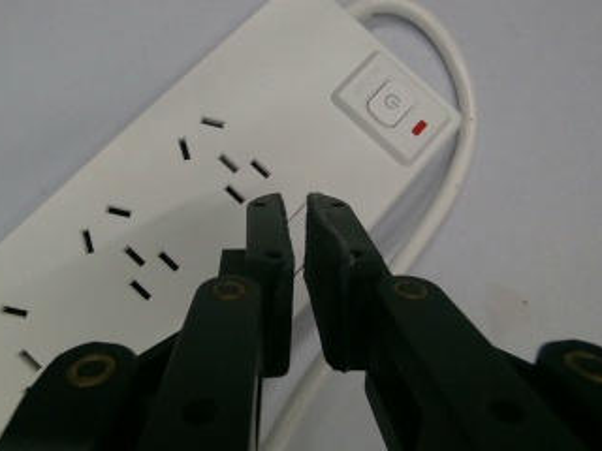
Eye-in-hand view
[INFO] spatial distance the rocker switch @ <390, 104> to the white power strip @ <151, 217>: 9.3 centimetres
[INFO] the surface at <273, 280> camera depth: 7.7 centimetres
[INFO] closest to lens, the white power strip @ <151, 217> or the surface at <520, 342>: the white power strip @ <151, 217>
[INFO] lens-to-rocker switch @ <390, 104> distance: 15.0 centimetres
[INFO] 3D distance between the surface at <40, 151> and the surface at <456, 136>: 17.1 centimetres
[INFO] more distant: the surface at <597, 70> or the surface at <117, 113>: the surface at <597, 70>
